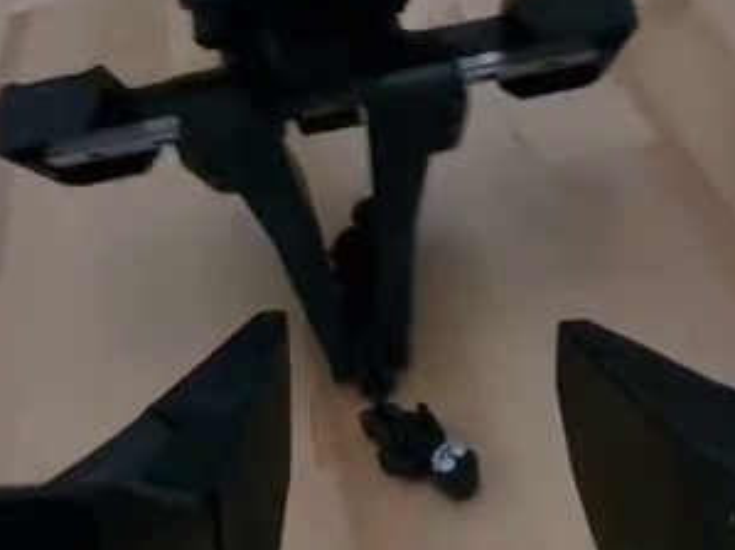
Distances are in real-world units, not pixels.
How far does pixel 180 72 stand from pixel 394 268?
19.1 centimetres

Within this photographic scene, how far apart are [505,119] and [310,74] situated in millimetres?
105

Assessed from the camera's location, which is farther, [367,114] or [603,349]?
[367,114]

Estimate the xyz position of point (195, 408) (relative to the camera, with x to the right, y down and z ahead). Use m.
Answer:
(-0.016, 0.013, 0.077)

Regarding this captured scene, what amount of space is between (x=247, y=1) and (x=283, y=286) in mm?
99

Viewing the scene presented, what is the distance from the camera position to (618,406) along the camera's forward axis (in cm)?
8.8

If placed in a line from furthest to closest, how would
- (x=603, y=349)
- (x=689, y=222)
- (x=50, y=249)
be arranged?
(x=50, y=249), (x=689, y=222), (x=603, y=349)

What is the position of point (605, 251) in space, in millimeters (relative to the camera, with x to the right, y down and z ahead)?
(73, -7, 243)

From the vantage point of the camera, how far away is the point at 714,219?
243mm

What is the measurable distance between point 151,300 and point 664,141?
0.601ft

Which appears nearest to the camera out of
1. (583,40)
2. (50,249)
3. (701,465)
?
(701,465)

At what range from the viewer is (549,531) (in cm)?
18.9

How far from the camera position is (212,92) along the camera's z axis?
8.56 inches

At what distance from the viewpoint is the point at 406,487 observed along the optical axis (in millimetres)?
203

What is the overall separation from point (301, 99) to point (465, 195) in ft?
0.26

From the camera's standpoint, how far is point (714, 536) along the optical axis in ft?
0.23

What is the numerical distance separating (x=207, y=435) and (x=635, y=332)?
0.17 m

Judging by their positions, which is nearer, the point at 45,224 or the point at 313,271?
the point at 313,271

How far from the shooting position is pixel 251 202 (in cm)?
21.4

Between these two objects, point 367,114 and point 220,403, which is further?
point 367,114

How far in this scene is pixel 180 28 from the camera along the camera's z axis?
386 mm

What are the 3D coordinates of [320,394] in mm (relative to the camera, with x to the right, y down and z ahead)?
(-13, 33, 227)

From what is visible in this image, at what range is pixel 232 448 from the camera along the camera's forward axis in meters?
0.07
